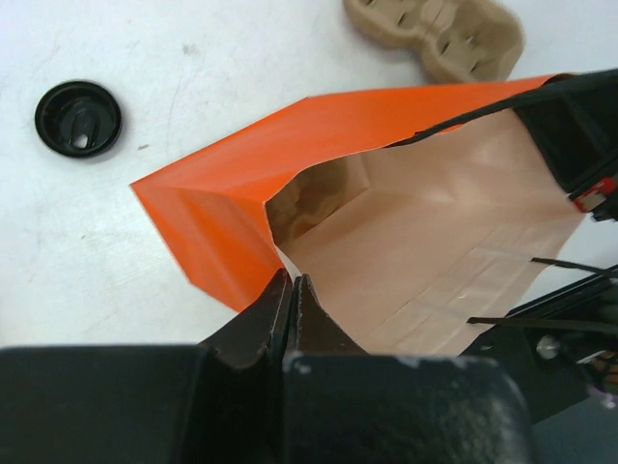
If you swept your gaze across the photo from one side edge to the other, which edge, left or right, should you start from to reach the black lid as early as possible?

Left.

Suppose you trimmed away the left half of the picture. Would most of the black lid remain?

No.

